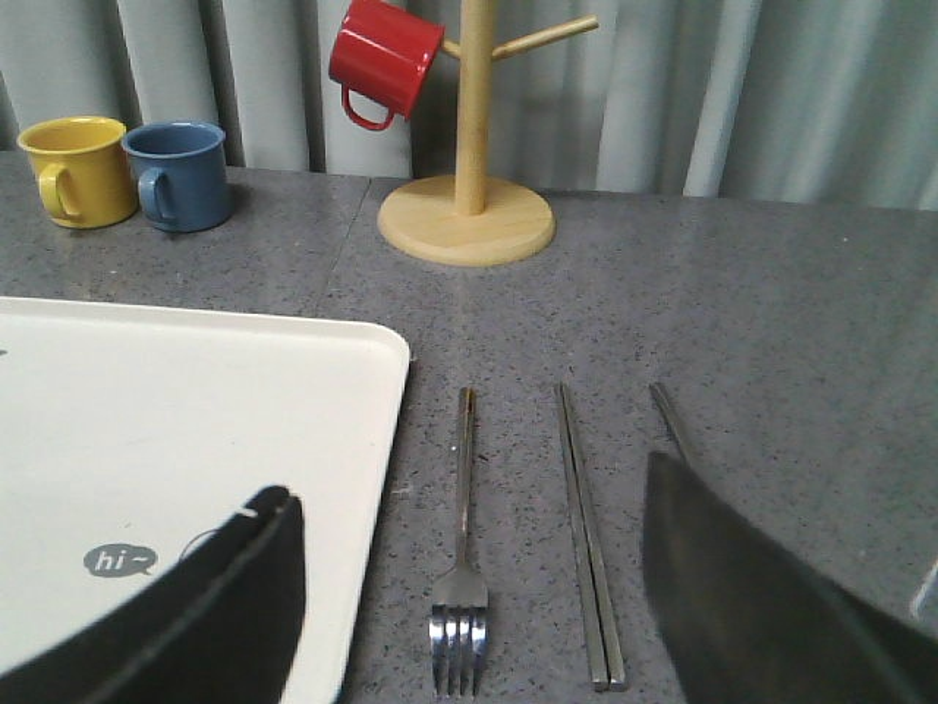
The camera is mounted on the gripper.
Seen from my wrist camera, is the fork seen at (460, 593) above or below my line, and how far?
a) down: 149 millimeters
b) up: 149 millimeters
a
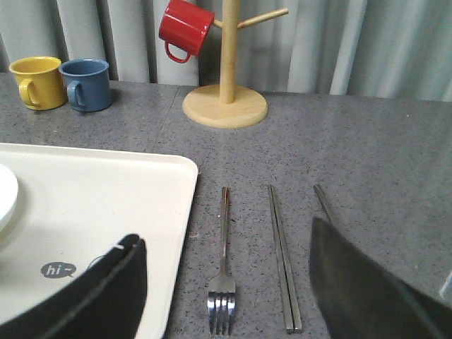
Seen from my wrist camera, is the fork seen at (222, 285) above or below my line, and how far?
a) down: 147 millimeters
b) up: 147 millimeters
a
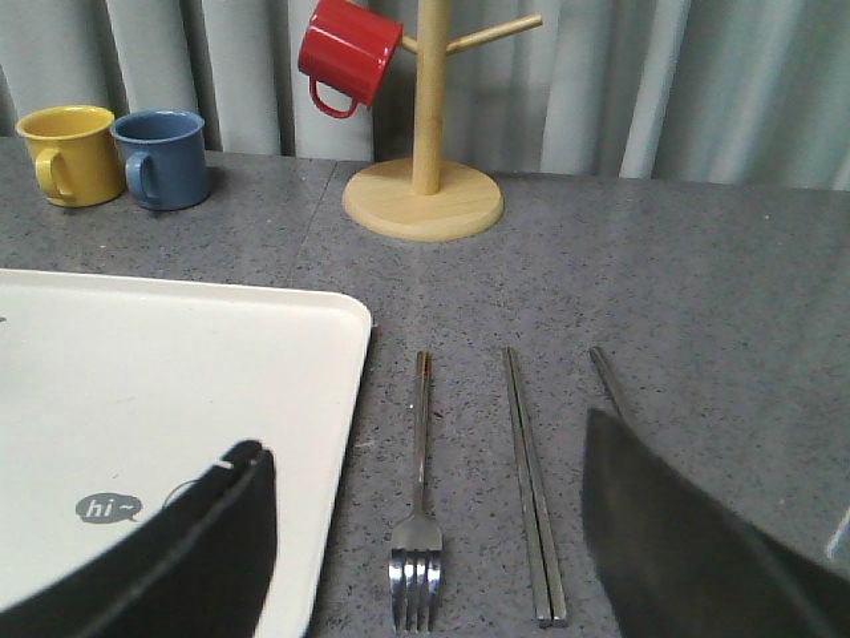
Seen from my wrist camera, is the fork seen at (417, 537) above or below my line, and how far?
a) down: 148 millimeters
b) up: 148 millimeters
a
